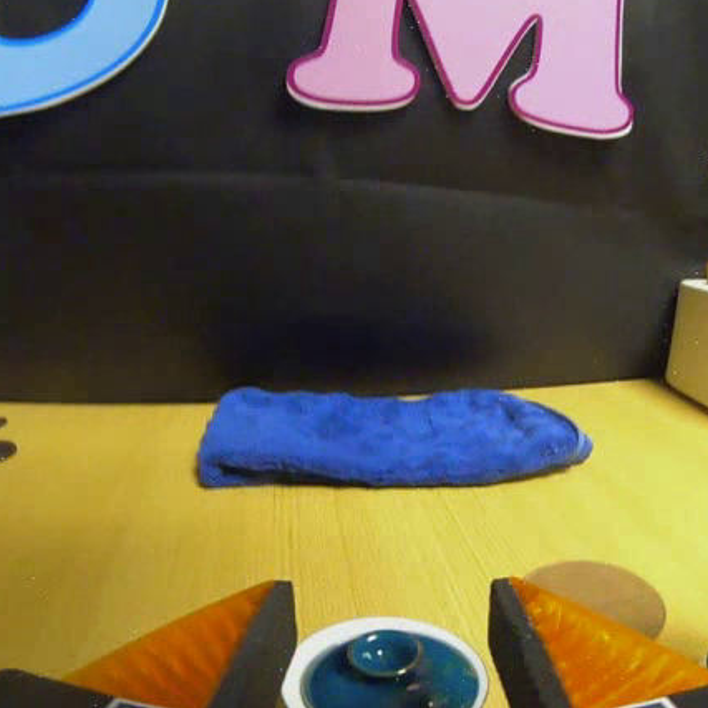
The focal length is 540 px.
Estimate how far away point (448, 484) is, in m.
0.433
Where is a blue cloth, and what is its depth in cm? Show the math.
Pixel: (465, 438)
Edges: (202, 437), (584, 435)
Apparent size = √((584 - 202)² + (437 - 435)²) = 382 px
True size ≈ 33.8 cm
Distance from the camera = focal length · true size / apparent size = 540 · 33.8 / 382 = 47.8 cm
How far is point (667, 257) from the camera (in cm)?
57.7
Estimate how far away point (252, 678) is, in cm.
9.1
